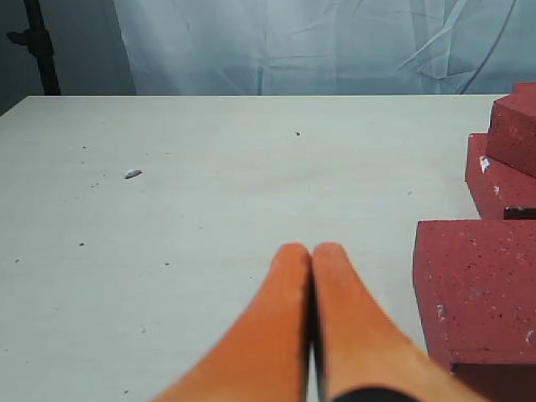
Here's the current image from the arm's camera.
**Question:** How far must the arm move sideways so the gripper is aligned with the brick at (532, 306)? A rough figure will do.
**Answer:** Right 5 in.

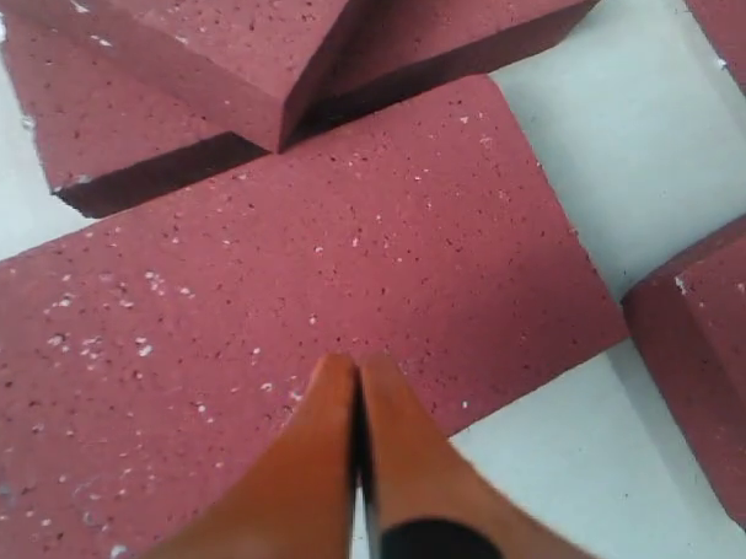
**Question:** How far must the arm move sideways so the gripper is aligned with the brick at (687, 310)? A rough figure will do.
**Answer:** Right 5 in.

